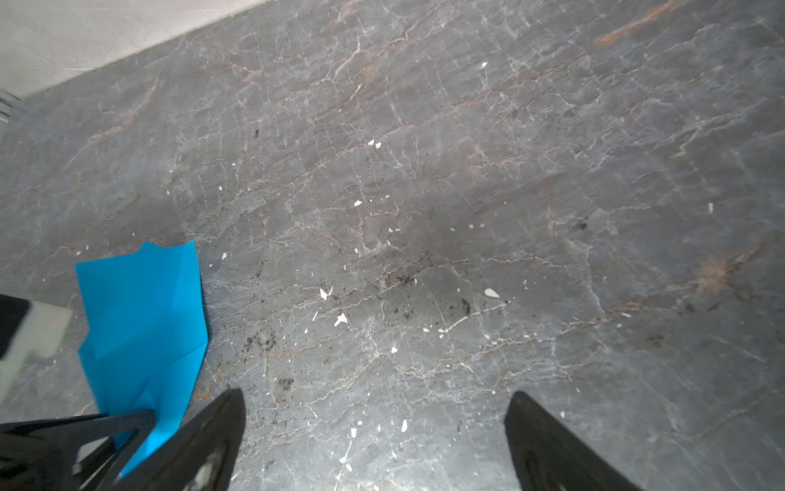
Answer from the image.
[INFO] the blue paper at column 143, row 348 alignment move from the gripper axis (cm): left by 20, then down by 10
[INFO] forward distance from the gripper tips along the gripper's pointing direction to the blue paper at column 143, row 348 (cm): 12
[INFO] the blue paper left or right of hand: left
